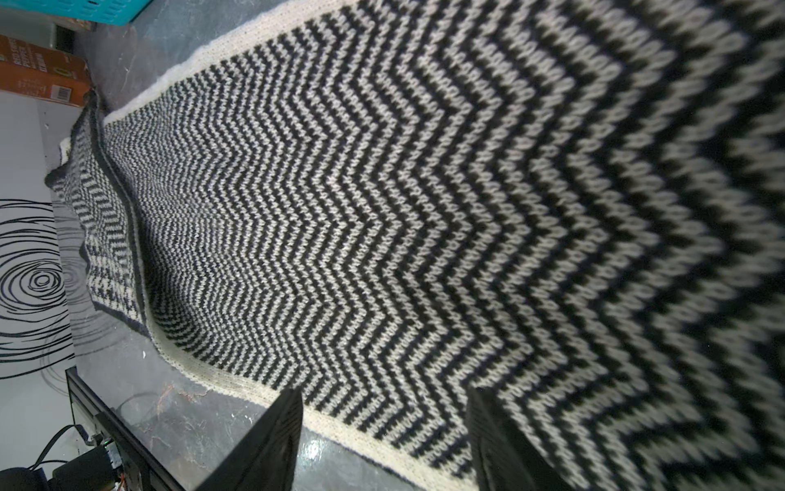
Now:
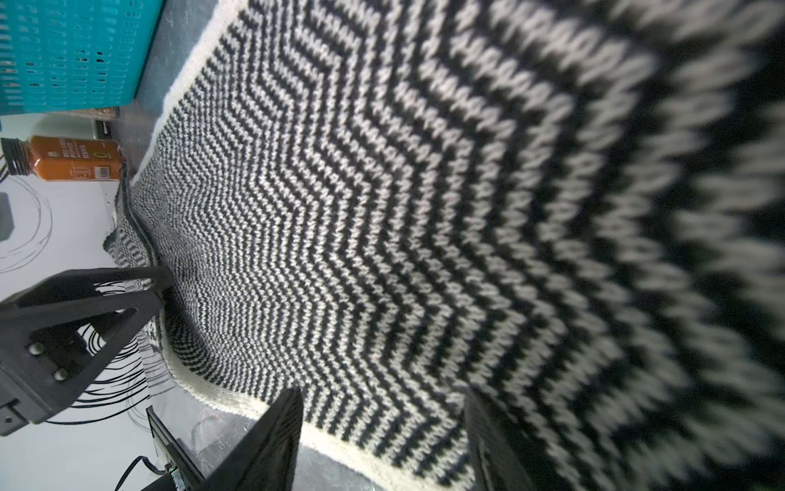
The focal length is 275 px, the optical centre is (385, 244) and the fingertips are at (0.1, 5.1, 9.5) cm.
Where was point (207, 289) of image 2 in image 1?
[212, 264]
